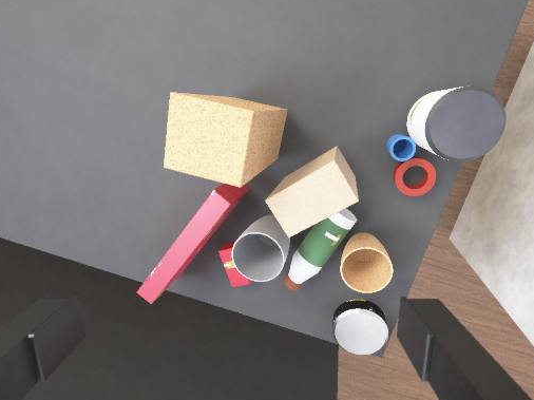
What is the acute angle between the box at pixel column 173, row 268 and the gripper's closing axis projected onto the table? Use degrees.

51°

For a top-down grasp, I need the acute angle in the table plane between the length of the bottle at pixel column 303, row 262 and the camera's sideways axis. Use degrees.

60°

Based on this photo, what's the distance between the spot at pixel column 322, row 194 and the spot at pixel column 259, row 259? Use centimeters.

18 cm

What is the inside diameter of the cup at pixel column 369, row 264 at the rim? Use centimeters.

6 cm

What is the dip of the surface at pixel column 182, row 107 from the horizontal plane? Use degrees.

0°

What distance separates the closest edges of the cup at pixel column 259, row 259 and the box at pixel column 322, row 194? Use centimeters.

3 cm

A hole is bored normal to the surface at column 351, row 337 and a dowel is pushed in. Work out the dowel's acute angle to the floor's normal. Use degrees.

0°

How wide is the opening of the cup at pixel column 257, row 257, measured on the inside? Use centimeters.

7 cm

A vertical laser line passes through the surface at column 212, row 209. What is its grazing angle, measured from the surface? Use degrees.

90°

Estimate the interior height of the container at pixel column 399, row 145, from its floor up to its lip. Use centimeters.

4 cm

